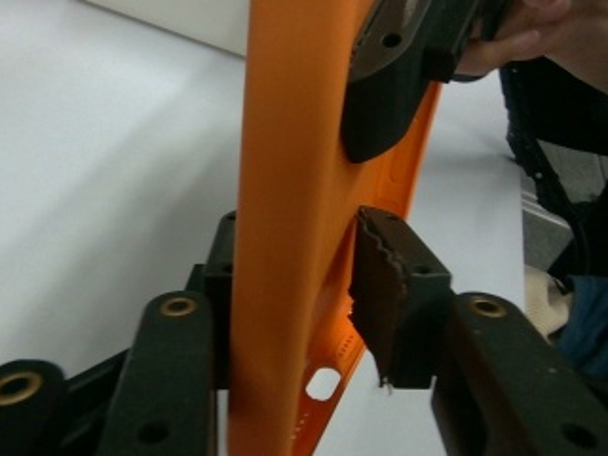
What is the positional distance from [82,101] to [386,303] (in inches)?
10.07

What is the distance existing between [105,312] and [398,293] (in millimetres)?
145

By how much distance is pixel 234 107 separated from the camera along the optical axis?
0.289 meters

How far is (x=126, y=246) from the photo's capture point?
0.653 ft

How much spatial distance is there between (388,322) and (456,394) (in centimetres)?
1.7

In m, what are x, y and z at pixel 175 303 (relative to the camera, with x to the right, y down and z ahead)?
(-0.023, 0.014, 0.073)

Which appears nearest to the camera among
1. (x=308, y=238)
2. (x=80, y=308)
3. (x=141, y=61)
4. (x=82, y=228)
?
(x=308, y=238)

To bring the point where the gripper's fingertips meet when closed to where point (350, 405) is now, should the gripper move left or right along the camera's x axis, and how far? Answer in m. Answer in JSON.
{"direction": "right", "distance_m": 0.019}

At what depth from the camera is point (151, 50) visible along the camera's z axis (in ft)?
1.023

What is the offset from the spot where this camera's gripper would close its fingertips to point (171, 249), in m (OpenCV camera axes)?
(-0.067, 0.003, 0.090)

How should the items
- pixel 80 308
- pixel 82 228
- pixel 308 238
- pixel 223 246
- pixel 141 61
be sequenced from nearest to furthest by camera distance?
1. pixel 308 238
2. pixel 223 246
3. pixel 80 308
4. pixel 82 228
5. pixel 141 61

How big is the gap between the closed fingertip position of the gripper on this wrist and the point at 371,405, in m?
0.099

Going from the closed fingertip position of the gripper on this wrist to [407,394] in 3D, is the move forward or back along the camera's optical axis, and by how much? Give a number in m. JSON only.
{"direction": "forward", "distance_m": 0.074}

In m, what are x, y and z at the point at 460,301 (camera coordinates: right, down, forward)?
(0.028, 0.013, 0.075)

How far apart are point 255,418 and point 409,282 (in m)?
0.038

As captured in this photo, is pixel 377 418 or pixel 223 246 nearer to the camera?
pixel 223 246

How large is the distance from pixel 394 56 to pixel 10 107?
0.263 m

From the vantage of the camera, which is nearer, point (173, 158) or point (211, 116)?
point (173, 158)

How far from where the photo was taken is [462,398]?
0.234ft

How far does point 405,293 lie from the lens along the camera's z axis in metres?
0.077

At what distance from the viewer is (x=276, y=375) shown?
0.070 metres

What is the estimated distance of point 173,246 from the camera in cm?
20.6

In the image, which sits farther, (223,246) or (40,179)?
(40,179)

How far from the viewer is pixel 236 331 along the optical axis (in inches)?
2.73

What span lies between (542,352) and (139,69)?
308 millimetres

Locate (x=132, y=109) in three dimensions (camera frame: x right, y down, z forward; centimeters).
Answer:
(-11.3, -7.8, 26.3)

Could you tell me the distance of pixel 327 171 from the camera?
0.057 metres
